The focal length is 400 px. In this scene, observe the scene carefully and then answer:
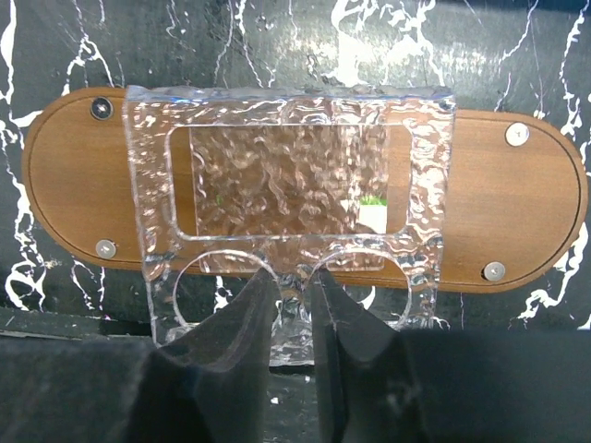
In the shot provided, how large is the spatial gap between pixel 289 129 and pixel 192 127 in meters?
0.031

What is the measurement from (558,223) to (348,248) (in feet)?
0.488

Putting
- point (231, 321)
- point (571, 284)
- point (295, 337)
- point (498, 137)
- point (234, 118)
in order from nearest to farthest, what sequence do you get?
point (231, 321)
point (234, 118)
point (295, 337)
point (498, 137)
point (571, 284)

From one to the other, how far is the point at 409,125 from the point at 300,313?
0.243ft

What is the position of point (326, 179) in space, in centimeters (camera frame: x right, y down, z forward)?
(1.0, -1.4, 13.0)

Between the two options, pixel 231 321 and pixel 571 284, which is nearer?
pixel 231 321

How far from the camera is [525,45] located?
220mm

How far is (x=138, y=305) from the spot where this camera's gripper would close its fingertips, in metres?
0.160

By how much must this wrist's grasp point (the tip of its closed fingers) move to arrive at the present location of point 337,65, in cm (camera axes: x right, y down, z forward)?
(3.1, -10.7, 7.7)

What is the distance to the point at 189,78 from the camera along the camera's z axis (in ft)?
0.757

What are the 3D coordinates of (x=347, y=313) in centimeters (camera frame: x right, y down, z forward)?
(1.3, 2.3, 9.8)

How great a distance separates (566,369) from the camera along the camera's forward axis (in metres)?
0.032

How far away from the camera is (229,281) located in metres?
0.261

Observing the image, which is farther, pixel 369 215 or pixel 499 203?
pixel 499 203

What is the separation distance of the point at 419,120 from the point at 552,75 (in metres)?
0.154

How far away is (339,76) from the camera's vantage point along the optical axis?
0.747ft

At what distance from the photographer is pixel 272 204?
0.134 m

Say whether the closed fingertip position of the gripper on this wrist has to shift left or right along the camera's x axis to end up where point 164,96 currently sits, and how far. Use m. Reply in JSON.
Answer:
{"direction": "left", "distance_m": 0.034}

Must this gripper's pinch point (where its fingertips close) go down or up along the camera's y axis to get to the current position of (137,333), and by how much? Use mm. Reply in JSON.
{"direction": "down", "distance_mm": 58}

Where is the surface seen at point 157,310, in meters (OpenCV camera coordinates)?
(-0.051, 0.033, 0.146)

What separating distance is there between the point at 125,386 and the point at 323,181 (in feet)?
0.321

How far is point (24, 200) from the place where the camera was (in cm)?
25.3

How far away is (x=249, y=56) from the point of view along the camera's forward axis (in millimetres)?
227

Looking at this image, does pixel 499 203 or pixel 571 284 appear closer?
pixel 499 203

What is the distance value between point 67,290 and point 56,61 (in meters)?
0.145

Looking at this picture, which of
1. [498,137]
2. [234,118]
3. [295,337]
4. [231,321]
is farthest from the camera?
[498,137]

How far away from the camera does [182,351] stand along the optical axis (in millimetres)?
74
